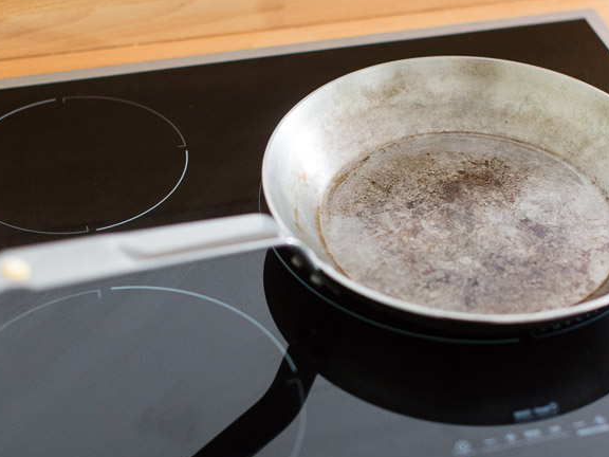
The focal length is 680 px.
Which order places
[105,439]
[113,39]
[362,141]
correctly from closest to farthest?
[105,439], [362,141], [113,39]

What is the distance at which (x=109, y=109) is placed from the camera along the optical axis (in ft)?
2.32

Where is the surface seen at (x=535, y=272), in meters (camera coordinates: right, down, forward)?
(0.18, 0.03, 0.53)

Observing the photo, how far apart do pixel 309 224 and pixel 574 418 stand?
0.25 meters

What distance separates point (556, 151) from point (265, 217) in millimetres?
307

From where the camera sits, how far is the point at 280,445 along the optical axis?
0.45 meters

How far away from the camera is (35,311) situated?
53 cm

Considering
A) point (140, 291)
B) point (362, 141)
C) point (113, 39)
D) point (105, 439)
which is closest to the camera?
point (105, 439)

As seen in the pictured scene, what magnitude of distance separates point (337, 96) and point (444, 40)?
0.22 m

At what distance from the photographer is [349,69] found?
743mm

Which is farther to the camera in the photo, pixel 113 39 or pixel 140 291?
pixel 113 39

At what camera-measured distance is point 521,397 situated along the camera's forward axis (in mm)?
463

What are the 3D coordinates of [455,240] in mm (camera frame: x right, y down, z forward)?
(126, 10, 565)

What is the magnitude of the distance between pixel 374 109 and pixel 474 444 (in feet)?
1.11

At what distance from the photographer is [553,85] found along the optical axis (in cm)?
64

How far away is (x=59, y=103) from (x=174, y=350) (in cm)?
34

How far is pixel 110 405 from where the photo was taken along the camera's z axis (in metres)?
0.47

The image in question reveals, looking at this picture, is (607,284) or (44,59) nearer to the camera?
(607,284)

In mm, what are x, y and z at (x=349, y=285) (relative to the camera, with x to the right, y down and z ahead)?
(29, 36, 428)

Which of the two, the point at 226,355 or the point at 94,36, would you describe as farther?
the point at 94,36

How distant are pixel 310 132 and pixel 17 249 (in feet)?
0.89

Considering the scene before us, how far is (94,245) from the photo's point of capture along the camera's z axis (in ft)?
1.76

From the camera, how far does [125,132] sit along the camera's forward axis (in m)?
0.69
